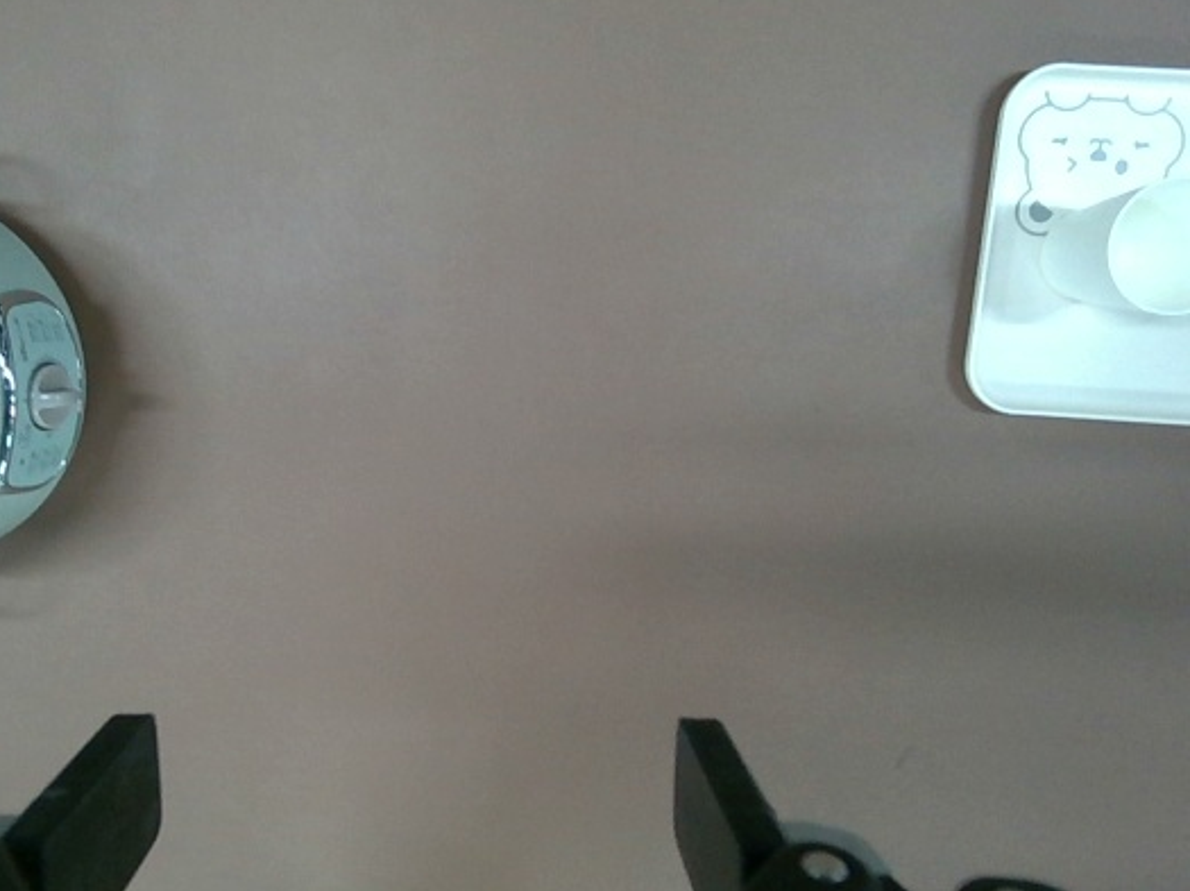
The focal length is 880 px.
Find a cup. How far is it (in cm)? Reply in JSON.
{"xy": [1116, 252], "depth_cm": 48.4}
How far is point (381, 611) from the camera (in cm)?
61.9
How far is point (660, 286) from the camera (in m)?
0.582
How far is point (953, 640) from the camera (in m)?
0.604
